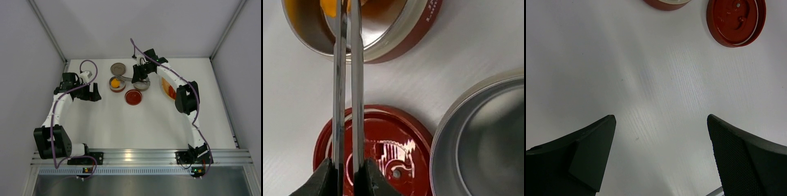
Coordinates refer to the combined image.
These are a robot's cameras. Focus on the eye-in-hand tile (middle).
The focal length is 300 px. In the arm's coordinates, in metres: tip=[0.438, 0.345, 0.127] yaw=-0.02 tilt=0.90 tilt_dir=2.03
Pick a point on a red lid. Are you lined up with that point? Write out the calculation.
Red lid: at (398, 158)
Going straight down, the gripper lands at: (412, 138)
Offset right in the image: about -0.012 m
Offset up in the image: about -0.018 m
Image right, in the arm's axes = (cos(yaw), sin(yaw)) = (cos(-0.02), sin(-0.02)) = (1.000, -0.020)
Image up, in the arm's axes = (-sin(yaw), cos(yaw)) = (0.020, 1.000)
Move = offset right * image right + offset up * image up = -0.012 * (1.000, -0.020) + (-0.018) * (0.020, 1.000) = (-0.012, -0.018) m
Goal = tip + move = (0.438, 0.345) + (-0.012, -0.018) = (0.426, 0.327) m
Distance to move = sqrt((-0.012)^2 + (-0.018)^2) = 0.022 m
Lined up (within 0.02 m)? 0.022 >= 0.02, so no
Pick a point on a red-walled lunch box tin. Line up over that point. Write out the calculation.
Red-walled lunch box tin: at (423, 8)
Going straight down, the gripper lands at: (412, 138)
Offset right in the image: about 0.017 m
Offset up in the image: about 0.087 m
Image right, in the arm's axes = (cos(yaw), sin(yaw)) = (cos(-0.02), sin(-0.02)) = (1.000, -0.020)
Image up, in the arm's axes = (-sin(yaw), cos(yaw)) = (0.020, 1.000)
Move = offset right * image right + offset up * image up = 0.017 * (1.000, -0.020) + 0.087 * (0.020, 1.000) = (0.019, 0.087) m
Goal = tip + move = (0.438, 0.345) + (0.019, 0.087) = (0.457, 0.432) m
Distance to move = sqrt(0.019^2 + 0.087^2) = 0.089 m
Lined up to begin with (within 0.02 m)? 0.089 >= 0.02, so no
